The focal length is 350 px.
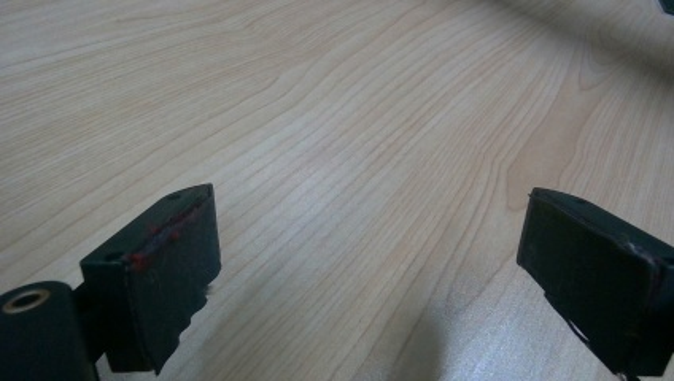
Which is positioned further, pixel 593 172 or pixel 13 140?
pixel 593 172

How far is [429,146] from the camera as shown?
0.165m

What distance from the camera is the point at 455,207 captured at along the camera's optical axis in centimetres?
14.5

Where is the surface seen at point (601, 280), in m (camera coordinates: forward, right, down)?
(0.067, 0.052, 0.017)

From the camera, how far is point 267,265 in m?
0.118

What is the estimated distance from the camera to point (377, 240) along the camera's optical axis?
130mm

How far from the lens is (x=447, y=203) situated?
14.5 centimetres

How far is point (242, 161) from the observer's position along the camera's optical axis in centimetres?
14.4

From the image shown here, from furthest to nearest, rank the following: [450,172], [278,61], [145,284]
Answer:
[278,61] > [450,172] > [145,284]

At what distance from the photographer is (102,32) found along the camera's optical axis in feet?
0.612

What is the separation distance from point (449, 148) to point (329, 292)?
0.094 meters

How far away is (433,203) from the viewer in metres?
0.144

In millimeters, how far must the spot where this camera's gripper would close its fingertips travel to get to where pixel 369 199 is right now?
28

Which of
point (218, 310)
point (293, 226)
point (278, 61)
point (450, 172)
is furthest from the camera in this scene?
point (278, 61)

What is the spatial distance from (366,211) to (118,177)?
0.096 m

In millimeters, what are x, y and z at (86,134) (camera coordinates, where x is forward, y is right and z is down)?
(142, -104, -24)

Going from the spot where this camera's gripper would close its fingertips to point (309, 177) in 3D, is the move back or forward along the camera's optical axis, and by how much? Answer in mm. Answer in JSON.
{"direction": "forward", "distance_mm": 30}

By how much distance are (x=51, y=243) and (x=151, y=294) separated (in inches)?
3.01

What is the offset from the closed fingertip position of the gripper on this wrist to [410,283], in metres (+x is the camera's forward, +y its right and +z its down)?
(0.007, 0.016, 0.025)

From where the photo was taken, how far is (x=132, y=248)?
6.2cm

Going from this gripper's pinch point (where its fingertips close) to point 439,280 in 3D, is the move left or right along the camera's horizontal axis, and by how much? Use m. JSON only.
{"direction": "right", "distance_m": 0.027}

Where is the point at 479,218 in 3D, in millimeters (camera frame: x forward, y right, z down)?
(143, 59, 11)

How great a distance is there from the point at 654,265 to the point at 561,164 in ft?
0.426

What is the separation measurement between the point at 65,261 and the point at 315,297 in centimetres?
8.1

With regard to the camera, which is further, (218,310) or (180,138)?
(180,138)

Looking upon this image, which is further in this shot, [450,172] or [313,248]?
[450,172]

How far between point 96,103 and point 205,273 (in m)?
0.118
